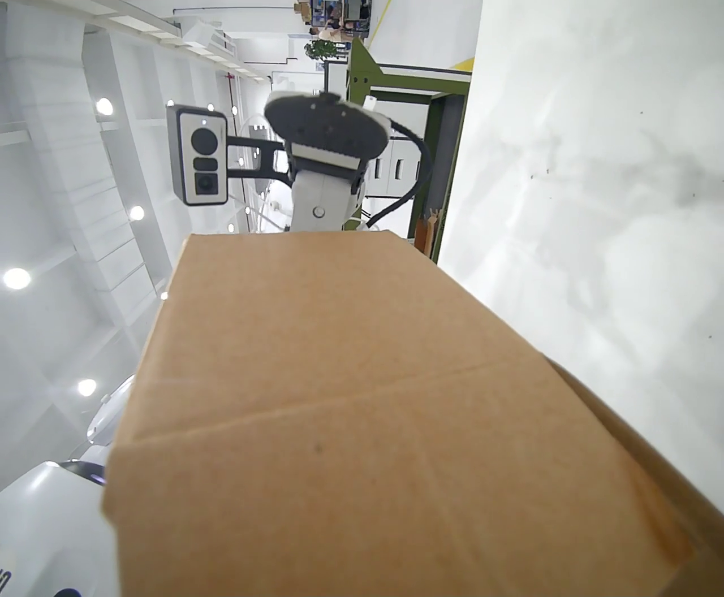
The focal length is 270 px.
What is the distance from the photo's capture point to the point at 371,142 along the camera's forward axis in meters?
0.126

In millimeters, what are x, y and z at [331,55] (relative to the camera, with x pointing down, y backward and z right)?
(-3822, -4316, -391)

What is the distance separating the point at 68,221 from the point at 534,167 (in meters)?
5.071

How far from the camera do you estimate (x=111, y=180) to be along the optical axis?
3.715 metres

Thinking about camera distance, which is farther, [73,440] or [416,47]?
[73,440]

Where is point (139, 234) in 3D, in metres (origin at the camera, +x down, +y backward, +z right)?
(-0.820, -4.264, -3.502)

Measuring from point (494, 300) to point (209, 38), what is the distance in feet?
20.036

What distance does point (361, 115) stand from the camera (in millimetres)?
114

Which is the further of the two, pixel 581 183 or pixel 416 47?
pixel 416 47

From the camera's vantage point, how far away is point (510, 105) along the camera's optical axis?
1.010 ft

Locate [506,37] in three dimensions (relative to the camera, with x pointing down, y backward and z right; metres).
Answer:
(-0.300, -0.300, 0.184)

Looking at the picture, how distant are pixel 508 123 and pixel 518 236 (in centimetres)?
13.9

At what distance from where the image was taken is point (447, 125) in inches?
35.87

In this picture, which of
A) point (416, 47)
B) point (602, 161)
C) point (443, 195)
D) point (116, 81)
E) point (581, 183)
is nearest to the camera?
point (602, 161)

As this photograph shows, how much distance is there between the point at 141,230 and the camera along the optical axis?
13.978ft

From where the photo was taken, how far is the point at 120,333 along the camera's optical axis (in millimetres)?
3895

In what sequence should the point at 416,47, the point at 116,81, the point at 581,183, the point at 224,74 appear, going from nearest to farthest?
the point at 581,183 → the point at 416,47 → the point at 116,81 → the point at 224,74

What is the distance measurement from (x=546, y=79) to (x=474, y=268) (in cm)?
24.4

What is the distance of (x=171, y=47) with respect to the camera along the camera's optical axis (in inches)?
165.52

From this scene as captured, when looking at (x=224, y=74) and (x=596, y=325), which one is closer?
(x=596, y=325)

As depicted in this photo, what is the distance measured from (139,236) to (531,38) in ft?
17.970

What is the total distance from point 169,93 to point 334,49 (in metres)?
2.875

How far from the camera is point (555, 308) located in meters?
0.258
